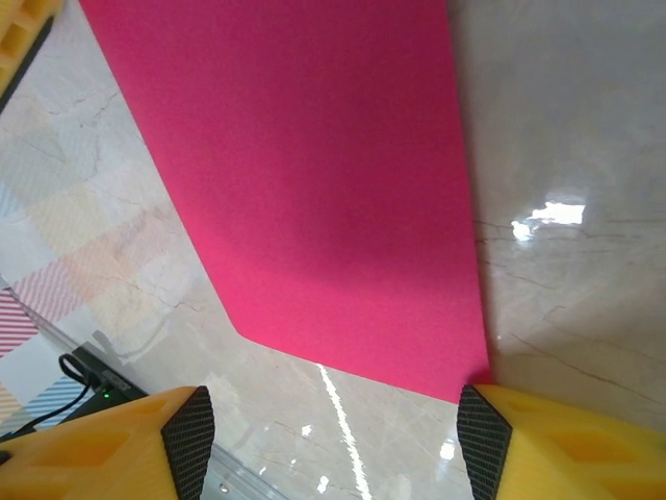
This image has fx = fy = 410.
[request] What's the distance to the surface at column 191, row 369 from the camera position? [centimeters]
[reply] 23.0
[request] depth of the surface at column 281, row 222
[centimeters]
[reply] 10.2
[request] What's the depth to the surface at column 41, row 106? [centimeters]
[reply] 15.6
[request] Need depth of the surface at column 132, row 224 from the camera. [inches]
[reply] 6.5
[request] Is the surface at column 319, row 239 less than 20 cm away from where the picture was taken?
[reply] yes
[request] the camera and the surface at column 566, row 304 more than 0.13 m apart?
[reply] no
